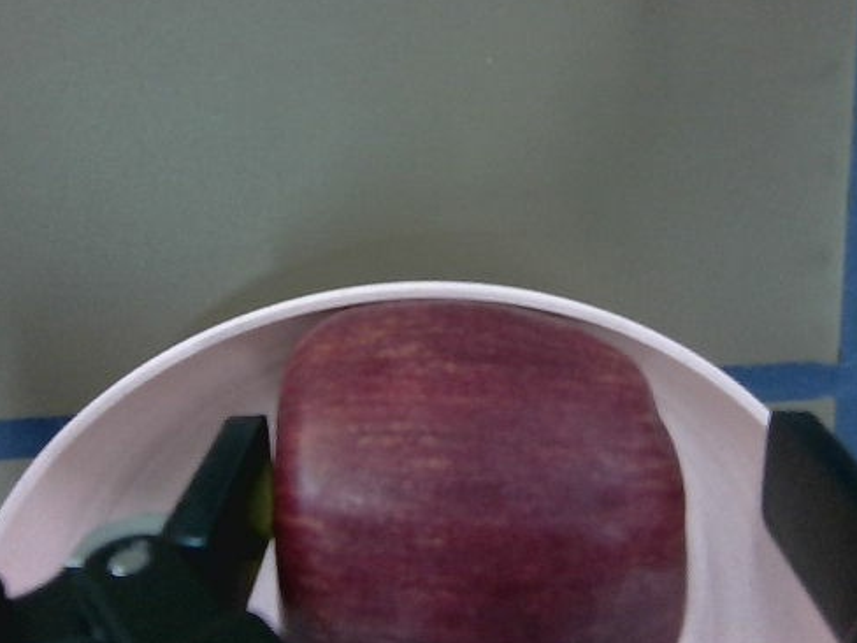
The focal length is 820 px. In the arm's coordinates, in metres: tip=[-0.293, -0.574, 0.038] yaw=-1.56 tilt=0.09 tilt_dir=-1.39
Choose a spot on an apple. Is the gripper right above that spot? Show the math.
Apple: pixel (476, 489)
Going straight down, the gripper lands at: (516, 439)
Offset right in the picture: about -0.011 m
Offset up in the picture: about 0.008 m (as if seen from straight overhead; perspective puts the point's pixel below the landing spot)
Picture right, in the arm's axes = (cos(yaw), sin(yaw)) = (cos(-1.56), sin(-1.56)) = (0.011, -1.000)
Picture up, in the arm's axes = (-sin(yaw), cos(yaw)) = (1.000, 0.011)
Move = offset right * picture right + offset up * picture up = -0.011 * (0.011, -1.000) + 0.008 * (1.000, 0.011) = (0.008, 0.011) m
Goal = tip + move = (-0.293, -0.574) + (0.008, 0.011) = (-0.285, -0.563) m
Length of the move = sqrt(0.008^2 + 0.011^2) = 0.014 m
Lined up (within 0.02 m)? 0.014 < 0.02, so yes
